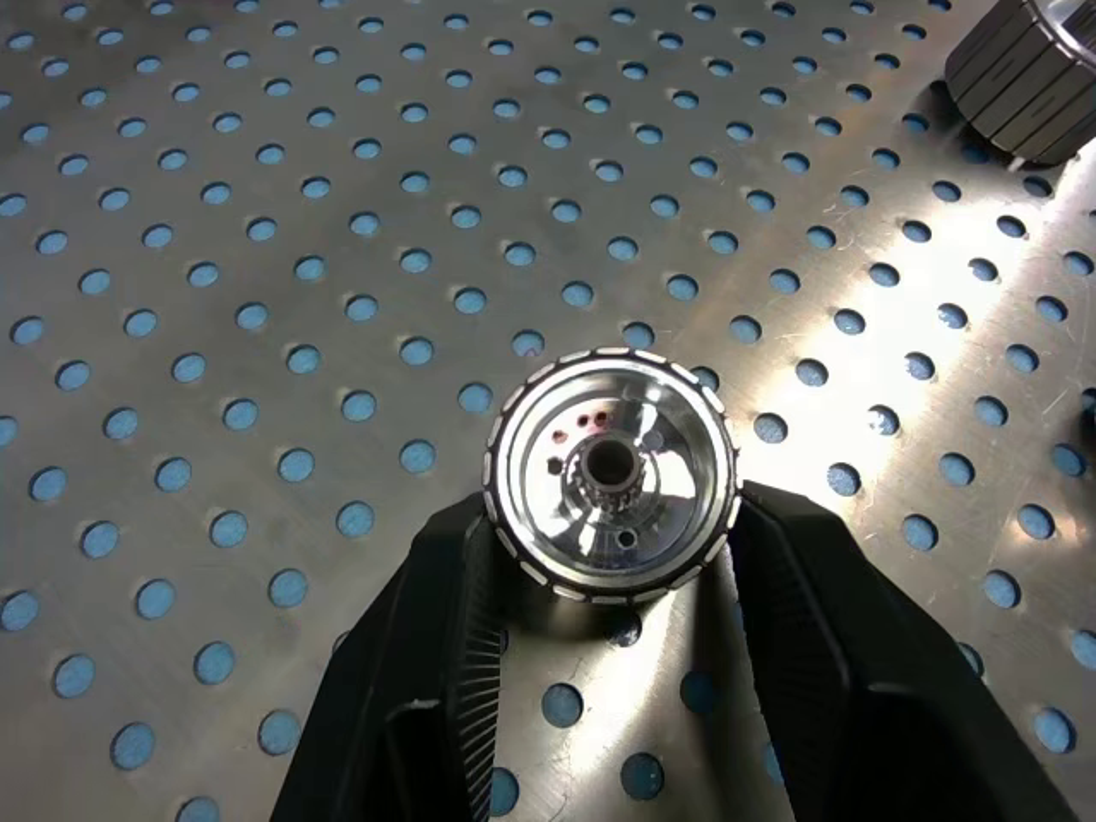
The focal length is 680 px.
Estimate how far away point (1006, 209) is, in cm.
15.0
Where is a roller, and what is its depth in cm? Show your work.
Position in the image: (610, 473)
Endpoints: (599, 352), (622, 601)
Size in pixels = sqrt((622 - 599)^2 + (601 - 352)^2) = 250 px
Real size ≈ 3.7 cm
Depth = focal length * real size / size in pixels = 680 * 3.7 / 250 = 10.1 cm
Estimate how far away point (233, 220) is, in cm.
14.4
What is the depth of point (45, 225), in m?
0.142
